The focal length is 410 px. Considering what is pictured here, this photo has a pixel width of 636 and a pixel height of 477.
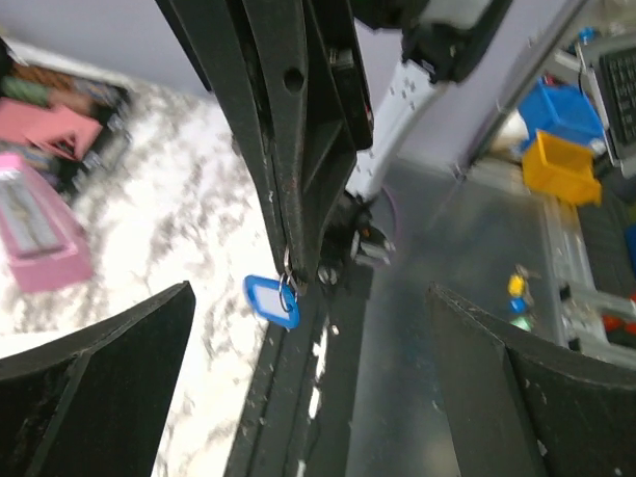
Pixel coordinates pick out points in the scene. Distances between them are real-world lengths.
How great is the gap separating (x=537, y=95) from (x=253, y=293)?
1065mm

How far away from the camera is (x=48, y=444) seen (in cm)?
7.3

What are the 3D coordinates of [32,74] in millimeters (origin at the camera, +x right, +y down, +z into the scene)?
(-521, -300, 749)

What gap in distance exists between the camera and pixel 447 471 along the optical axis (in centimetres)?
56.1

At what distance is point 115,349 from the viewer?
0.096m

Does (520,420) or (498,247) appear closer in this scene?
(520,420)

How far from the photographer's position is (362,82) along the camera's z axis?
0.192m

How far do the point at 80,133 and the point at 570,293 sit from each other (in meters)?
0.949

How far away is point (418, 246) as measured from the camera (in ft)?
2.543

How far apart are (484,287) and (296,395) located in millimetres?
410

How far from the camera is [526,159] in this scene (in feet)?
3.189

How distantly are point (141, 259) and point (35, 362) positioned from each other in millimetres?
604

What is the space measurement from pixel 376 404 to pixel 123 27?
0.855 metres

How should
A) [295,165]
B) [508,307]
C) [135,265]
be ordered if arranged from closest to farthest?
[295,165], [135,265], [508,307]

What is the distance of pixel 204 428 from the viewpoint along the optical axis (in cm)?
52.8

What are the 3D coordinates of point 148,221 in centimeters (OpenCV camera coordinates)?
(-28.2, -2.8, 68.0)

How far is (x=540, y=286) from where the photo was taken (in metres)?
0.788

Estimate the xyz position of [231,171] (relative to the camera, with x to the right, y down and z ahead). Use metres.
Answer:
(-0.164, -0.126, 0.777)

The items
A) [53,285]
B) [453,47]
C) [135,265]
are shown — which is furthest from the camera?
[135,265]

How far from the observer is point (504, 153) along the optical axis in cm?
99.9

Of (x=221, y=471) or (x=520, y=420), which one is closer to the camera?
(x=520, y=420)

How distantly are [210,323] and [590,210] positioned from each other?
7.822ft

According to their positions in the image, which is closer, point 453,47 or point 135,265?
point 453,47
